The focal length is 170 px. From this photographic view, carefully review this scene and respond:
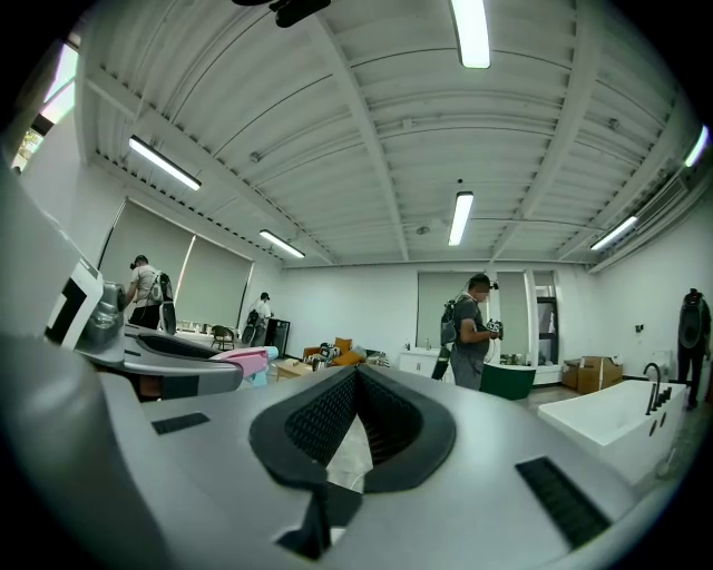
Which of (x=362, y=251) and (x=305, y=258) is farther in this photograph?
(x=305, y=258)

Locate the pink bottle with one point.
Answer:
(247,360)

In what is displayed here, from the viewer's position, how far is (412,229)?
285.5cm

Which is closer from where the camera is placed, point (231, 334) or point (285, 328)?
point (231, 334)

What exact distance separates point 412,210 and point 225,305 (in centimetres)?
469.5

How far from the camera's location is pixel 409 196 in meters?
2.089

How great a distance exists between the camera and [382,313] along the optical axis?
378.7cm

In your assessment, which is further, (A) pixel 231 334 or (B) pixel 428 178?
(A) pixel 231 334

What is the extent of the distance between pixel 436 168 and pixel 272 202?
7.979 ft

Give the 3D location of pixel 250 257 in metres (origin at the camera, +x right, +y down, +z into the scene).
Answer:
(-2.915, -0.717, 4.072)

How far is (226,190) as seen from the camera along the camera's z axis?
2.095 metres

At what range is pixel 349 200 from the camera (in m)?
2.327

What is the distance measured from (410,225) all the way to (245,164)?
2543mm

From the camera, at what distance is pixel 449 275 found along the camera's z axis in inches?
141.00

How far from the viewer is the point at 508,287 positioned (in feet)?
9.938

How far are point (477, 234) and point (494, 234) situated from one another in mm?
327

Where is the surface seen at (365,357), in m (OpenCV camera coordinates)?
(0.171, 1.546, 3.341)

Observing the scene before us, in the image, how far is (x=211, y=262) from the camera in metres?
3.253
